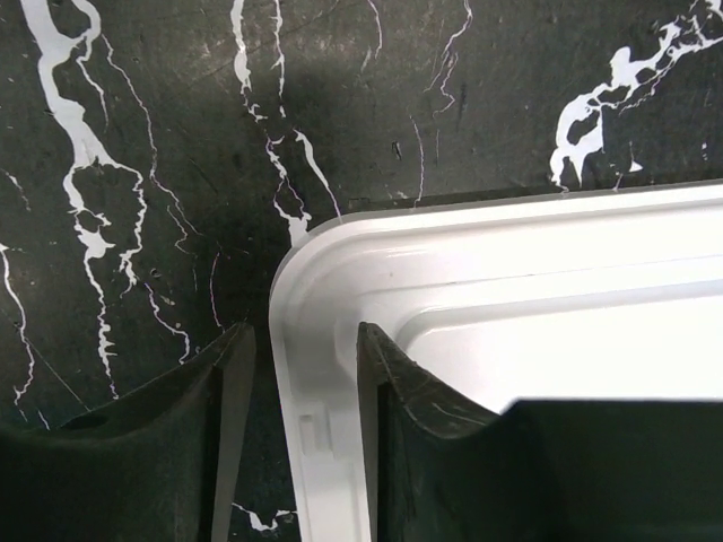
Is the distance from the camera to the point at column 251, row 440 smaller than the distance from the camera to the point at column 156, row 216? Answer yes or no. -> no
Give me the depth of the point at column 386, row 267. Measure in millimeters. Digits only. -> 159
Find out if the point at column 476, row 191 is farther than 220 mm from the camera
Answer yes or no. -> no
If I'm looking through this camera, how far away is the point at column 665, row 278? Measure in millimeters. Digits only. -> 172
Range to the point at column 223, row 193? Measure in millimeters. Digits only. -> 149
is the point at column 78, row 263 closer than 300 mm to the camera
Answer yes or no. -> yes
